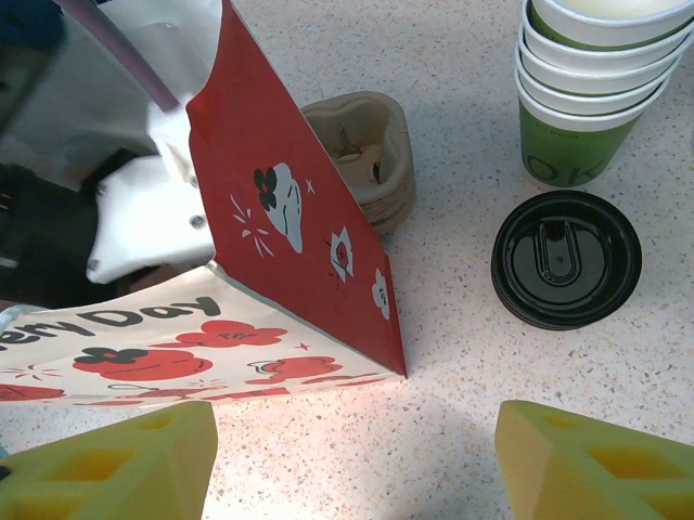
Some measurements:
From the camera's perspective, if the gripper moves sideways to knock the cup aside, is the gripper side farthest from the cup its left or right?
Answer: left
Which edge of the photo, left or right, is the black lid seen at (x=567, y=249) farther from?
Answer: left
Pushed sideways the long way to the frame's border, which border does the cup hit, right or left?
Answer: left
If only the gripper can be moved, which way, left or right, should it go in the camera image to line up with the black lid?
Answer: right
